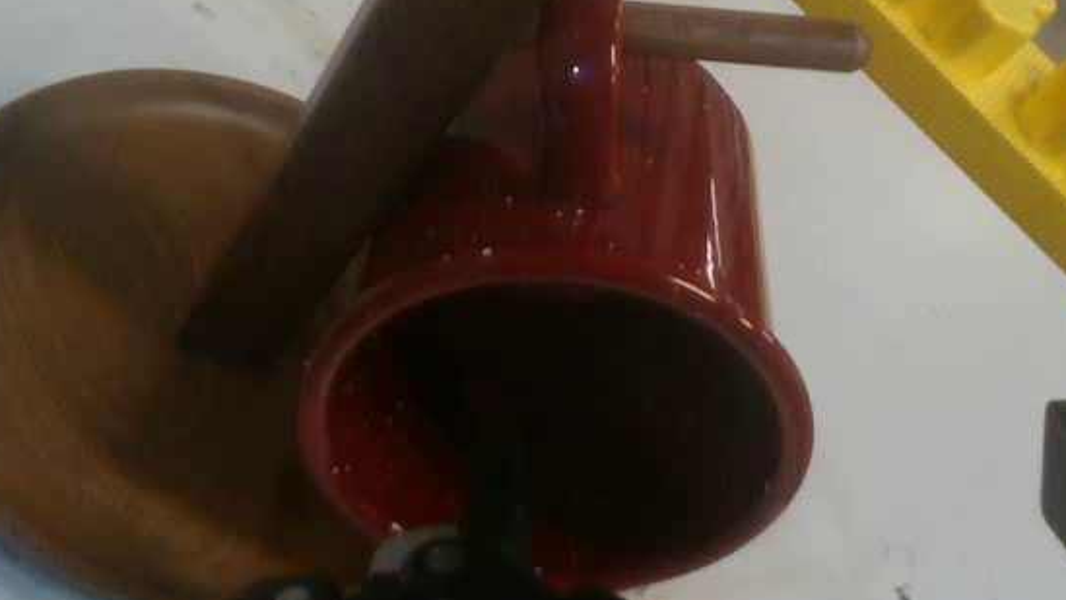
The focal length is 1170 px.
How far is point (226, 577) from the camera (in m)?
0.25
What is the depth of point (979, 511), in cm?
41.4
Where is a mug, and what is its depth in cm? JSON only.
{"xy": [612, 334], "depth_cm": 27.1}
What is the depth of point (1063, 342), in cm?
50.8
